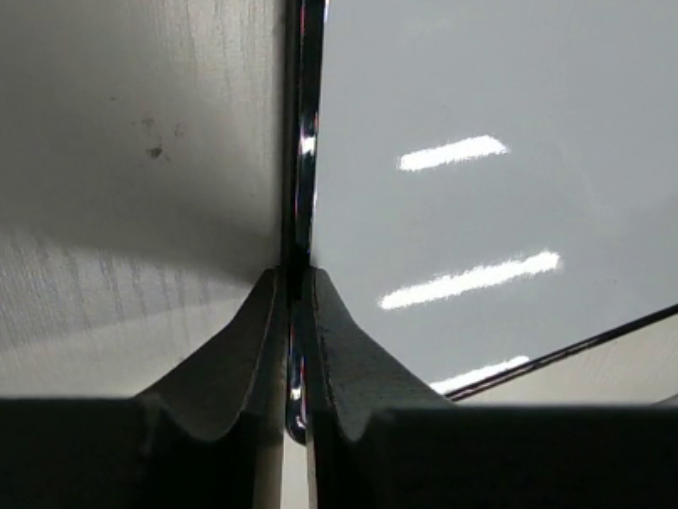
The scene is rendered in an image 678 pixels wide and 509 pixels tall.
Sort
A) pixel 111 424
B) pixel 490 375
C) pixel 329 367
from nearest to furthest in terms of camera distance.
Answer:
1. pixel 111 424
2. pixel 329 367
3. pixel 490 375

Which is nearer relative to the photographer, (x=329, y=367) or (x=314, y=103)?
(x=329, y=367)

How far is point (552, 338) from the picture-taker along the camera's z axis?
8.93 inches

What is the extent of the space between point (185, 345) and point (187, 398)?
7.3 cm

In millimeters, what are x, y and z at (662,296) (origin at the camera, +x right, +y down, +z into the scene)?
(116, 15, 245)

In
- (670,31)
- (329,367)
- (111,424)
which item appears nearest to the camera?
(111,424)

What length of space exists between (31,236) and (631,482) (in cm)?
10.7

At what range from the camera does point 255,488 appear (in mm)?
66

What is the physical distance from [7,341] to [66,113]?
0.172 feet

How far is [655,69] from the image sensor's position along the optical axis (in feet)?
0.515

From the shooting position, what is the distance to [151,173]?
11.6cm

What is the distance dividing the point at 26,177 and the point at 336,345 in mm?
58

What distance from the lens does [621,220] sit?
0.644 ft

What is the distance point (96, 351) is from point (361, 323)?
0.213 feet

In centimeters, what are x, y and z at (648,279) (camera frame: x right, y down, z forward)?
(10.6, 0.8, 23.2)

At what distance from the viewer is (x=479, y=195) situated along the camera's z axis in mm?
157

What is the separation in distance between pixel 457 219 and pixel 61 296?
3.55 inches

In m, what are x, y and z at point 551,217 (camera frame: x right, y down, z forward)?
(0.056, -0.010, 0.177)

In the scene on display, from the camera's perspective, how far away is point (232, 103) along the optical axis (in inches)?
4.45

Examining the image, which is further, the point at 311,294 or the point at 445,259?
the point at 445,259

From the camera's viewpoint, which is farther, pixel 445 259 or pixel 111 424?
pixel 445 259

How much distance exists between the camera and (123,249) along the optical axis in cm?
12.4

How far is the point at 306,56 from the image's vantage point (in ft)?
0.364
